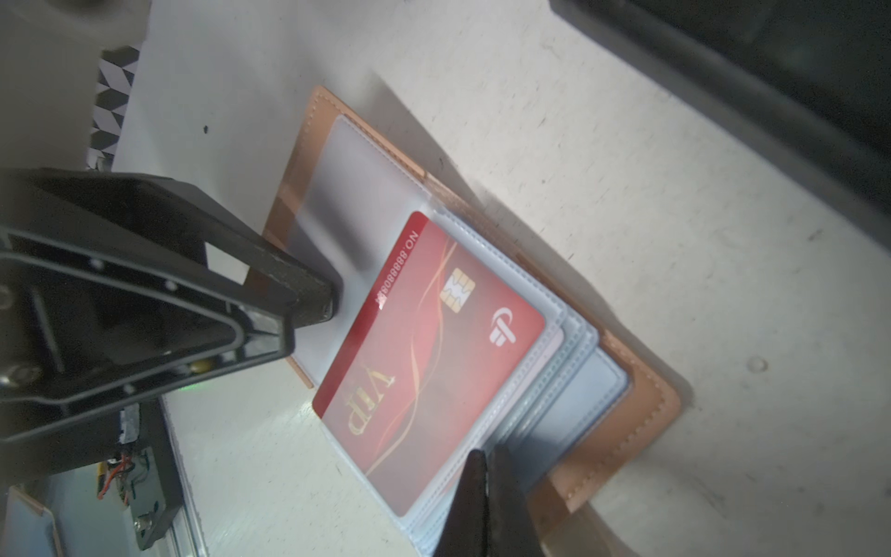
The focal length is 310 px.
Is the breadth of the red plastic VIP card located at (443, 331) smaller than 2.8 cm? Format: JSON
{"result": false}

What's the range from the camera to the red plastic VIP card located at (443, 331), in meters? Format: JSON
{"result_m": 0.097}

